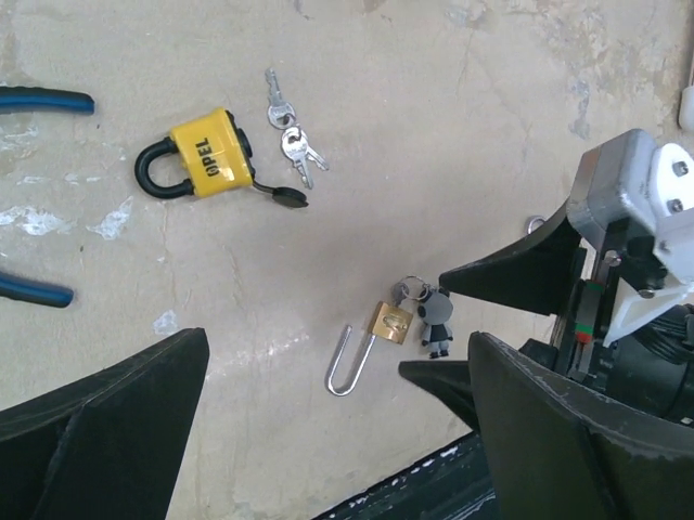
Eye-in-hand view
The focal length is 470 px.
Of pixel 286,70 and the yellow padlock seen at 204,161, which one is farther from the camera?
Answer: pixel 286,70
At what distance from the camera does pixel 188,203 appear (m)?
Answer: 0.30 m
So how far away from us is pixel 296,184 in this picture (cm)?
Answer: 33 cm
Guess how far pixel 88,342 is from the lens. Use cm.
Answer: 28 cm
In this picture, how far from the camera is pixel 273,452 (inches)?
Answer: 13 in
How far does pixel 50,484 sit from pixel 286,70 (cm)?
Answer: 30 cm
